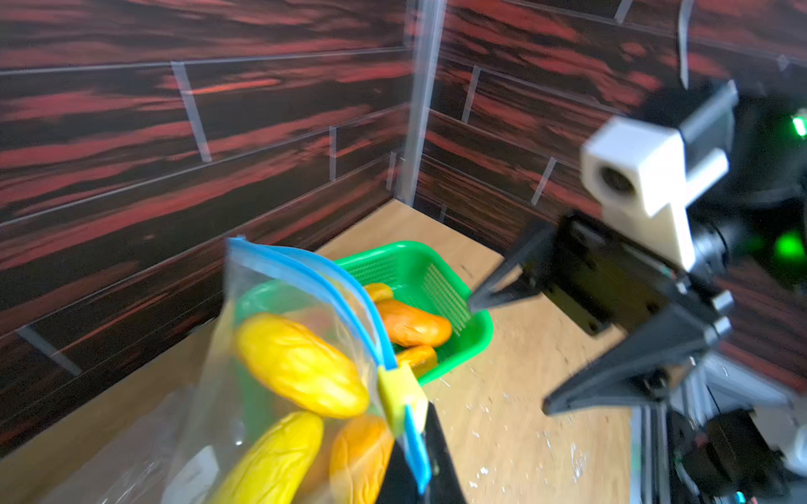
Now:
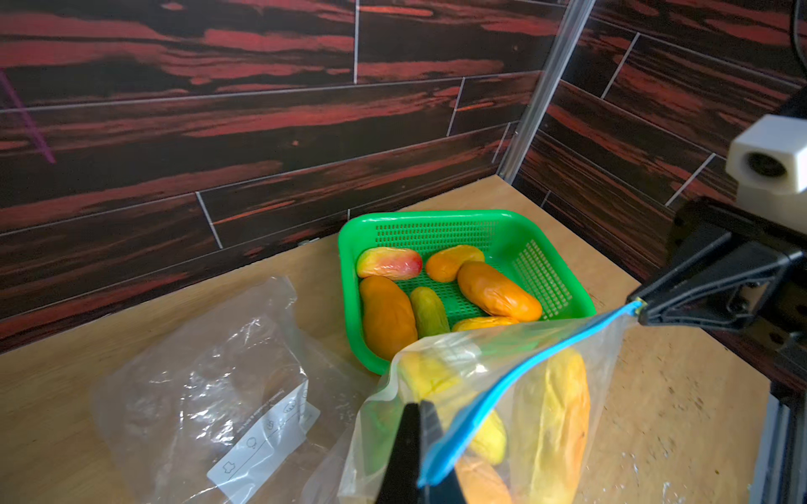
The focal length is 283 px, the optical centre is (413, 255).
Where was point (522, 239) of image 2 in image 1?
[423, 263]
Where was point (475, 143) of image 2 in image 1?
[365, 178]
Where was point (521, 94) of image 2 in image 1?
[397, 127]
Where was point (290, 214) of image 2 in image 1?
[167, 307]
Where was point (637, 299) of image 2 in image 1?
moved
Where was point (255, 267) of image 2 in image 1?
[135, 378]
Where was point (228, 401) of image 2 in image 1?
out of view
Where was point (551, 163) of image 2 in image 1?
[440, 181]
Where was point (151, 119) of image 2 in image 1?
out of view
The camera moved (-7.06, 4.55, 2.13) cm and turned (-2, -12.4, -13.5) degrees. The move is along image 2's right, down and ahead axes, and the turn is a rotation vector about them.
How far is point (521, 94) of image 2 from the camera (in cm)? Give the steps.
Match in image 1: (397, 127)
Lens distortion: small, but non-square pixels can throw off triangulation
Estimated depth ~ 68.0 cm
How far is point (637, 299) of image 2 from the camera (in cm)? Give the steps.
Match in image 1: it moved, so can't triangulate
Estimated depth ~ 20.0 cm
